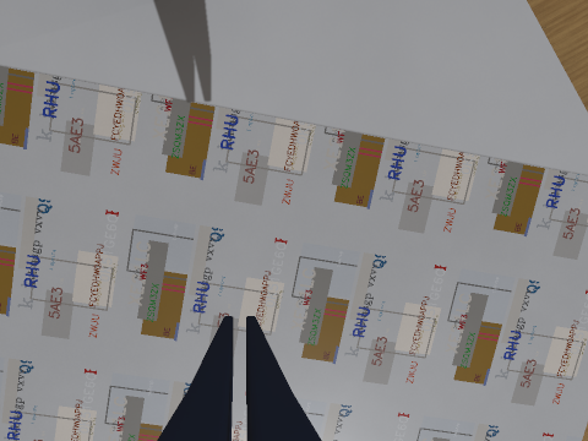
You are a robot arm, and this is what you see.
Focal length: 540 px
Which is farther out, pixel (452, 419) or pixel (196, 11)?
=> pixel (452, 419)
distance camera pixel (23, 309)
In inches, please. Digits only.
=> 8.9
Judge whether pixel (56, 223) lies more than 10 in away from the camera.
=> No
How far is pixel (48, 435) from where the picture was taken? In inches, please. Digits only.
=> 9.3
